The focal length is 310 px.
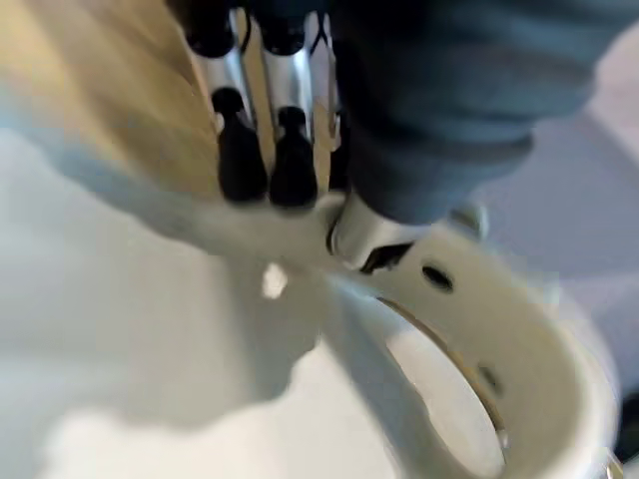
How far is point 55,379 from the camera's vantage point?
0.13 m

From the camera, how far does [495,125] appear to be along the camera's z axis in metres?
0.06

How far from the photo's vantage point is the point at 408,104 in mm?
60

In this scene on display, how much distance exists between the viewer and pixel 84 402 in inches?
5.21

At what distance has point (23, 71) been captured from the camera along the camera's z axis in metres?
0.18

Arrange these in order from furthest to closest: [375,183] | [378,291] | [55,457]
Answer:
[378,291], [55,457], [375,183]

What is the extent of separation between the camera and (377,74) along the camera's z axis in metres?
0.06

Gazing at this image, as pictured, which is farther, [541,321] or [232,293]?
[232,293]

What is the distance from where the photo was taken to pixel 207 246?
18.0cm

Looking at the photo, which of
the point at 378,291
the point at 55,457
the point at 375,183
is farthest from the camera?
the point at 378,291

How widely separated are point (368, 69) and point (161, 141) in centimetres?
18.7

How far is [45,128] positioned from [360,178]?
0.663 feet

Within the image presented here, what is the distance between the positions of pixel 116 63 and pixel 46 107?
0.174ft

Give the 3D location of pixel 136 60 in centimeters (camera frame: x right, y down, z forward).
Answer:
(-12.9, -13.4, 21.3)

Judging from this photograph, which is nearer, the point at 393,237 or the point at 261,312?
the point at 393,237

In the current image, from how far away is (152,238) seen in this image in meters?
0.18

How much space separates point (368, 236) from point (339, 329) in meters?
0.10

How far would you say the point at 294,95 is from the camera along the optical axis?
0.11 metres

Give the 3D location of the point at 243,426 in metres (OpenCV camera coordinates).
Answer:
(-0.040, 0.081, 0.150)

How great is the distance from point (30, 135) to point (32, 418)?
0.491 ft

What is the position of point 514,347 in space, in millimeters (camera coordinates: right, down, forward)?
(80, 38, 133)

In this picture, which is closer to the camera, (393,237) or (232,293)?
(393,237)

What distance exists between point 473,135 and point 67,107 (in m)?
0.23
